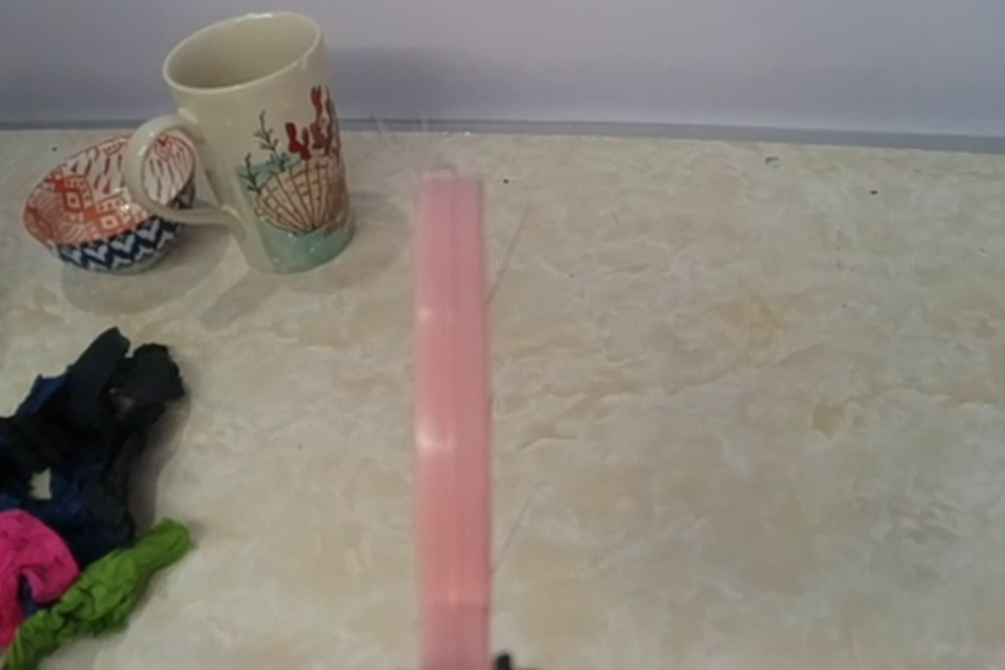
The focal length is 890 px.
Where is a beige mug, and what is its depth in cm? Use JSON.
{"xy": [246, 142], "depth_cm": 48.1}
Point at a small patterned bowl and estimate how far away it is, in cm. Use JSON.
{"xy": [83, 214], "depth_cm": 59.2}
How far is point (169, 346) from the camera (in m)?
0.517
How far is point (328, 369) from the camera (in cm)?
48.6
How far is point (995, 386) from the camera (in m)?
0.409
